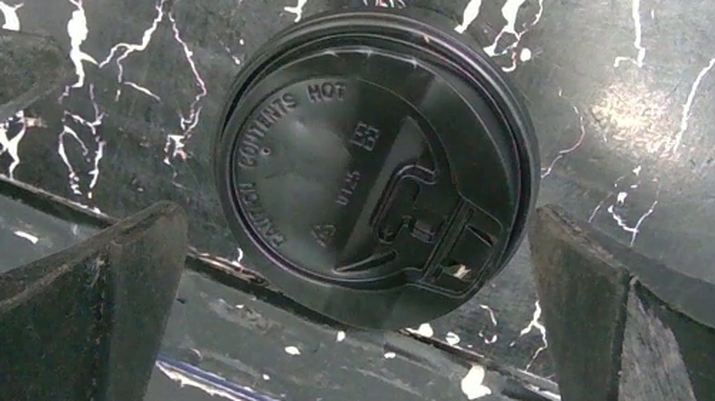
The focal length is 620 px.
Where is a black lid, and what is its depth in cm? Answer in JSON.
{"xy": [378, 179], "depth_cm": 15.9}
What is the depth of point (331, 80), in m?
0.150
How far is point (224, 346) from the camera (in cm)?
33.0
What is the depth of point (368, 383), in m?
0.323
